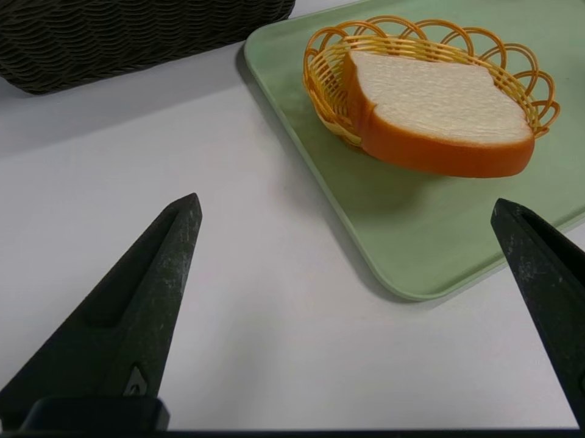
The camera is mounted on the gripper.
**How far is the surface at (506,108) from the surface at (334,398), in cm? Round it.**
~20 cm

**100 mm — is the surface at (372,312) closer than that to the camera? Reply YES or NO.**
NO

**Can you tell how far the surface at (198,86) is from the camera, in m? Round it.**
The depth is 0.32 m.

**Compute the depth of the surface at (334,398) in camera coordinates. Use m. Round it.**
Close to 0.22 m.

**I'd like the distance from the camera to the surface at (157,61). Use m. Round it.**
It's about 0.33 m away.

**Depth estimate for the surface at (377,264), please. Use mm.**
I'd say 254 mm.

